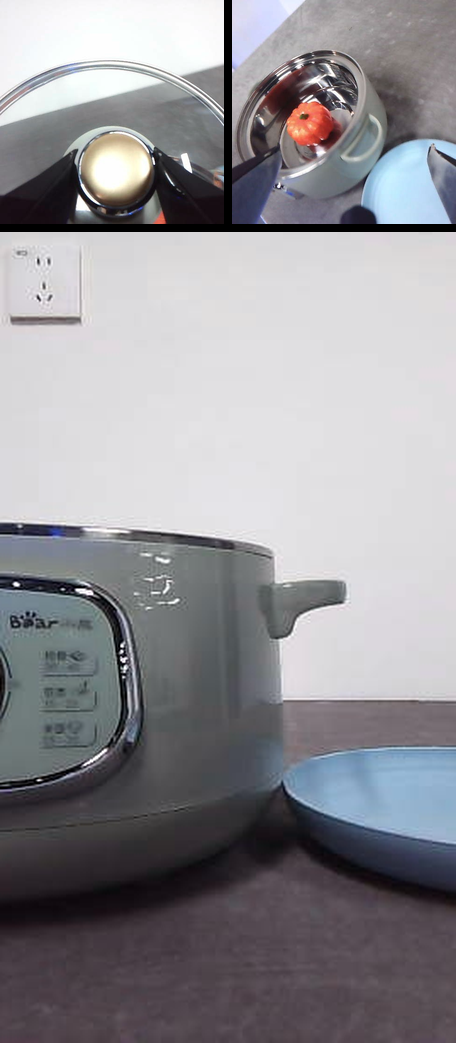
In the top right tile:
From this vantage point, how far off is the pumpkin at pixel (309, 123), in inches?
13.9 inches
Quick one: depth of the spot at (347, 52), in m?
0.581 metres
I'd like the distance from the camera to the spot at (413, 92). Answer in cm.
42.4 centimetres
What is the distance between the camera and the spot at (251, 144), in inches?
13.7 inches
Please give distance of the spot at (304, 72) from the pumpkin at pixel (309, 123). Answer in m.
0.113 metres
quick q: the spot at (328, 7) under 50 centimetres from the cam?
no
